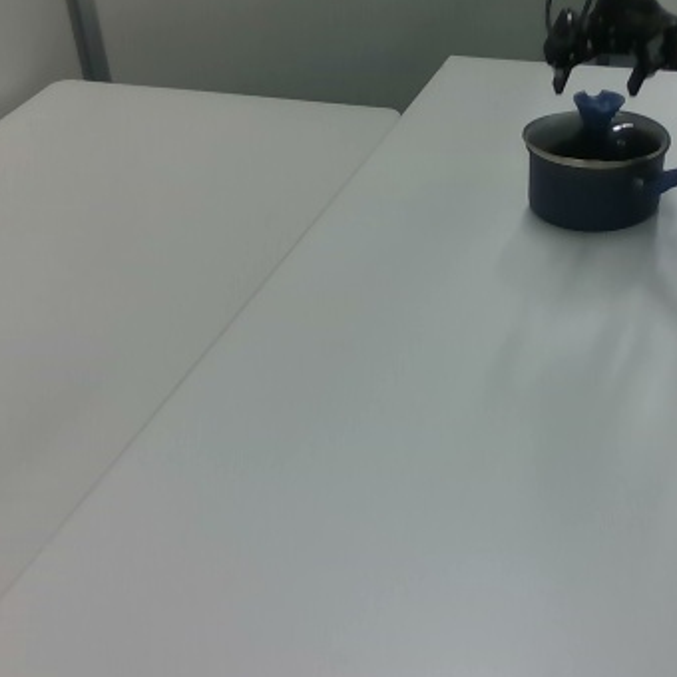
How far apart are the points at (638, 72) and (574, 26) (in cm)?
12.9
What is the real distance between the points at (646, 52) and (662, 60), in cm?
3.7
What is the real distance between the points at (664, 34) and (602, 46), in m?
0.075
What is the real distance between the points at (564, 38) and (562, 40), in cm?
0.3
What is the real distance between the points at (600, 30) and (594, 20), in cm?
1.3
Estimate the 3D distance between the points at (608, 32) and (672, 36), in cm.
7.6
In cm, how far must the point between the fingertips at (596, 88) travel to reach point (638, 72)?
5.0
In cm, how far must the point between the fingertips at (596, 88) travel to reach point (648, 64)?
6.7
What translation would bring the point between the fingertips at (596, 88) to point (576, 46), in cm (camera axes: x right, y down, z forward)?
-3.2, -3.5, -5.0
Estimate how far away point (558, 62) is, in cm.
135.9
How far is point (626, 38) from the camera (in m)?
1.342
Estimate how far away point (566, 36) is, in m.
1.327
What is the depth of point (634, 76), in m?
1.417
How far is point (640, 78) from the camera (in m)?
1.401
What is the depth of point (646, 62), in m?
1.377
